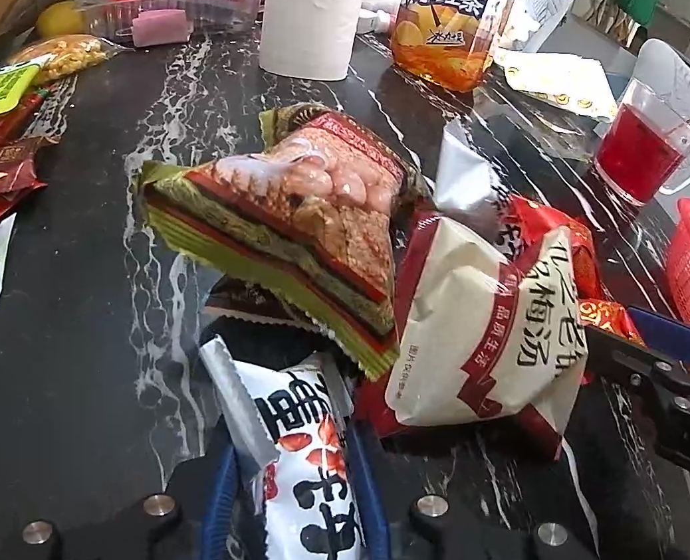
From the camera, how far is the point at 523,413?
0.412ft

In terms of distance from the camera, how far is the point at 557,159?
328 millimetres

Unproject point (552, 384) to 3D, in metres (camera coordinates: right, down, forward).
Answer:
(0.069, 0.032, 0.119)

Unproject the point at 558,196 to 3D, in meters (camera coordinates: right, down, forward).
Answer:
(0.166, -0.067, 0.281)

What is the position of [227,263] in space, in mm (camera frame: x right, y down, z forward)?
(-30, -5, 103)

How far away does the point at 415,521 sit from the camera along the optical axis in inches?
2.78

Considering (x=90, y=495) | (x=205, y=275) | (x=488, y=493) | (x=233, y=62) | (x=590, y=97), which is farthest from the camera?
(x=590, y=97)

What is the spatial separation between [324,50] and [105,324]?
26.0cm

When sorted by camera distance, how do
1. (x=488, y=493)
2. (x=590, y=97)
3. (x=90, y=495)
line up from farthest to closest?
(x=590, y=97) > (x=488, y=493) > (x=90, y=495)

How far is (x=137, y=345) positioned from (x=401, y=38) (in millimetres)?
359

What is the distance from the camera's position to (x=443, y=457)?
0.13m

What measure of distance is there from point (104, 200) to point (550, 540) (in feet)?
0.70

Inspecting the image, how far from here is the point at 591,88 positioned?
41.1 centimetres

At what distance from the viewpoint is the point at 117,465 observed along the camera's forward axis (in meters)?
0.10

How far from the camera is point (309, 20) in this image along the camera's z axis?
0.26m

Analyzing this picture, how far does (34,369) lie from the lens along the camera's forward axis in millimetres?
113

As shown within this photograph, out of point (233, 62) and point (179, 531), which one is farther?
point (233, 62)

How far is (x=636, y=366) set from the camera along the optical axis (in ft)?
0.43

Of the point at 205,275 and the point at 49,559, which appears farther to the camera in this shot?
the point at 205,275

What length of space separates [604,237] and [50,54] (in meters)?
0.46

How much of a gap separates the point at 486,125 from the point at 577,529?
0.31 meters

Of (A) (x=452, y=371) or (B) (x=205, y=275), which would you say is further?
(B) (x=205, y=275)

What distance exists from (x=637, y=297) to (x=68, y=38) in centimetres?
49.7
